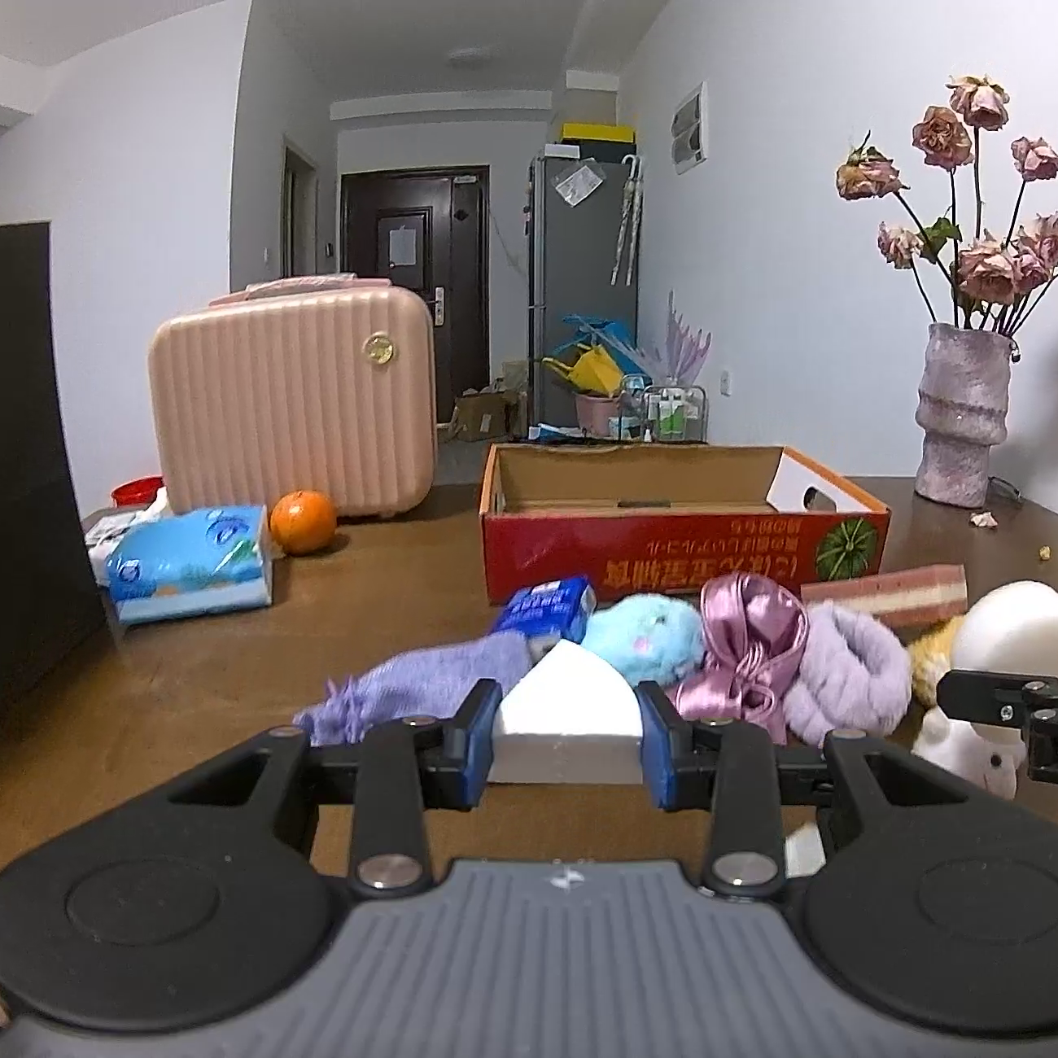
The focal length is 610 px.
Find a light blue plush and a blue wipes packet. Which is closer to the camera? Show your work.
Light blue plush: at (643, 642), depth ≈ 33.2 cm
Blue wipes packet: at (191, 561), depth ≈ 39.7 cm
Depths: 33.2 < 39.7
Closer: light blue plush
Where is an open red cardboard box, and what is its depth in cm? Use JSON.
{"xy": [678, 549], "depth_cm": 44.0}
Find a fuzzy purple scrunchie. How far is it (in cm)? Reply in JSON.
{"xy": [845, 679], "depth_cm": 27.5}
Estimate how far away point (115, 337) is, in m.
2.18
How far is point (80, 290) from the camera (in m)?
2.04
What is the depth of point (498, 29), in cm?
256.7
